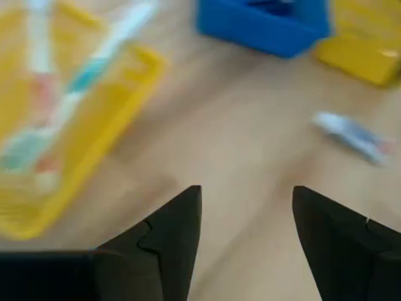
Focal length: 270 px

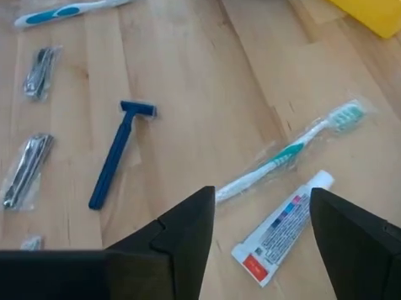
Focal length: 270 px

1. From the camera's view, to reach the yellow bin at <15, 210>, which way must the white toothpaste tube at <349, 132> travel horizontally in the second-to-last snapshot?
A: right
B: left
B
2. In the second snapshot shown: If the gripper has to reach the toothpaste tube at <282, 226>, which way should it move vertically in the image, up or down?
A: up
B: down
B
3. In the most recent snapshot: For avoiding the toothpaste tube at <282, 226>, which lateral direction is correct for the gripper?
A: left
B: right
A
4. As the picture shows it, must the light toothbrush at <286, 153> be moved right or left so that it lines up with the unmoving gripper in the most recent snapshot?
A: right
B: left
B
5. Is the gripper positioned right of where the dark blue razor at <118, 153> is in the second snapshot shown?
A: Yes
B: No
A
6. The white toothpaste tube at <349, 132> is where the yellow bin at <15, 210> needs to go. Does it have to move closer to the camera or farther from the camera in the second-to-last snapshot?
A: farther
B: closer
A
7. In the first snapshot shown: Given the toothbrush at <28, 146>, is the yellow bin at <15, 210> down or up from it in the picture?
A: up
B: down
B
